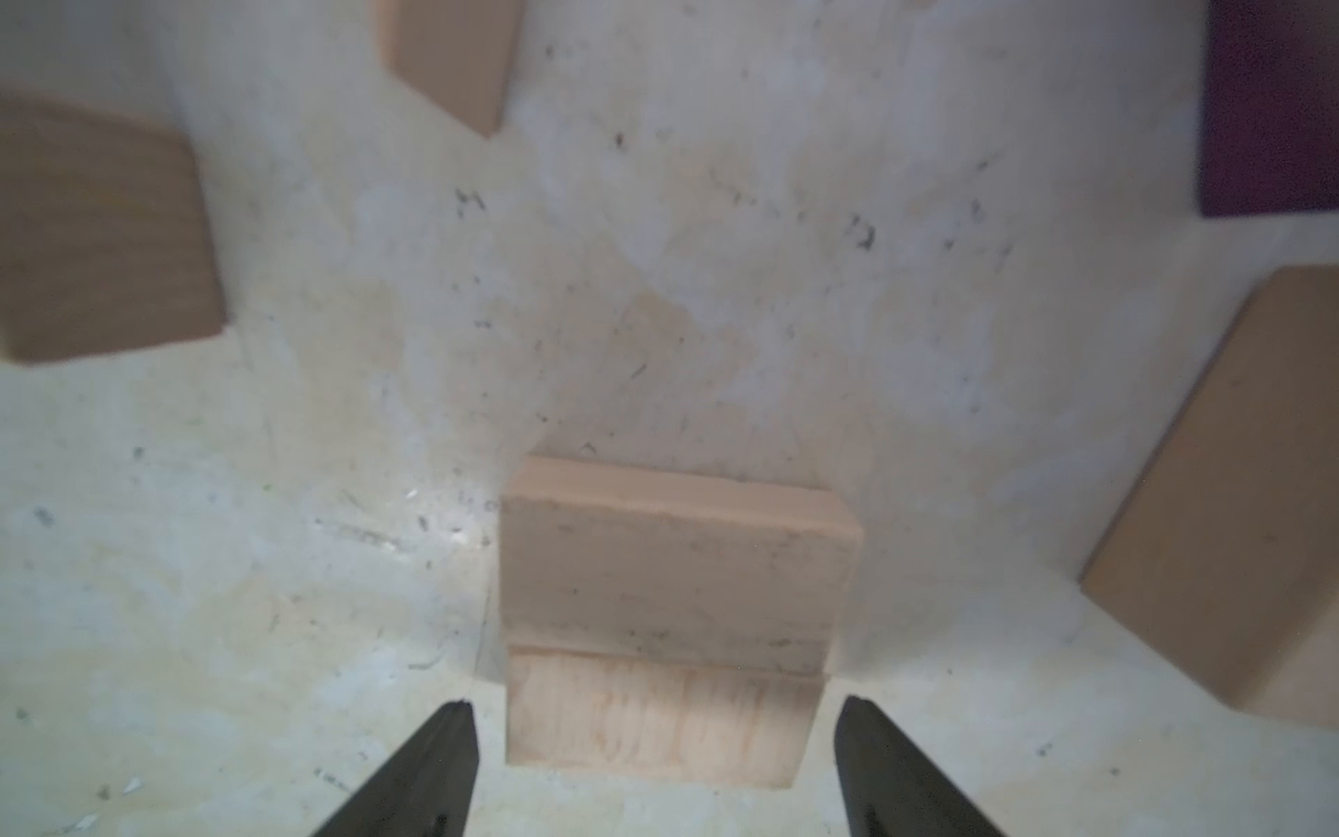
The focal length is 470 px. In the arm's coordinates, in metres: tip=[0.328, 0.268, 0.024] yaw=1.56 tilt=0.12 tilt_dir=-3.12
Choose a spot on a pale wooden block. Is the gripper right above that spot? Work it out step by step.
Pale wooden block: pixel (713, 725)
Spot straight below the gripper: (664, 697)
Gap right in the picture ~ 0.009 m
Gap up in the picture ~ 0.002 m
Picture right, in the arm's axes = (cos(yaw), sin(yaw)) = (cos(1.56), sin(1.56)) = (0.011, 1.000)
Picture up, in the arm's axes = (-sin(yaw), cos(yaw)) = (-1.000, 0.011)
Move = gap right * picture right + gap up * picture up = 0.009 * (0.011, 1.000) + 0.002 * (-1.000, 0.011) = (-0.002, 0.009) m
Goal = tip + move = (0.328, 0.268) + (-0.002, 0.009) = (0.326, 0.277) m
Distance to move = sqrt((-0.002)**2 + 0.009**2) = 0.009 m
Lined up (within 0.02 m)? 0.009 < 0.02, so yes
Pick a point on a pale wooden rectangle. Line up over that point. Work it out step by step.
Pale wooden rectangle: pixel (653, 565)
Spot straight below the gripper: (664, 697)
Gap right in the picture ~ -0.001 m
Gap up in the picture ~ 0.035 m
Picture right, in the arm's axes = (cos(yaw), sin(yaw)) = (cos(1.56), sin(1.56)) = (0.011, 1.000)
Picture up, in the arm's axes = (-sin(yaw), cos(yaw)) = (-1.000, 0.011)
Move = gap right * picture right + gap up * picture up = -0.001 * (0.011, 1.000) + 0.035 * (-1.000, 0.011) = (-0.035, -0.001) m
Goal = tip + move = (0.328, 0.268) + (-0.035, -0.001) = (0.293, 0.267) m
Distance to move = sqrt((-0.035)**2 + (-0.001)**2) = 0.035 m
Already lined up (within 0.02 m)? 0.035 >= 0.02, so no
